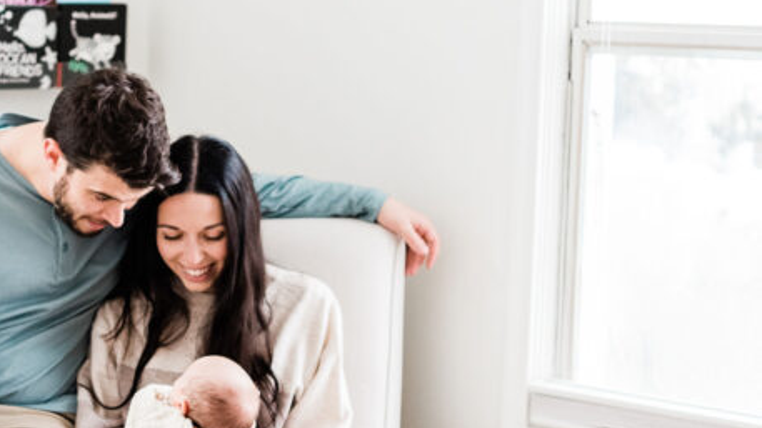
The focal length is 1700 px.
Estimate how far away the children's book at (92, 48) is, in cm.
319.9
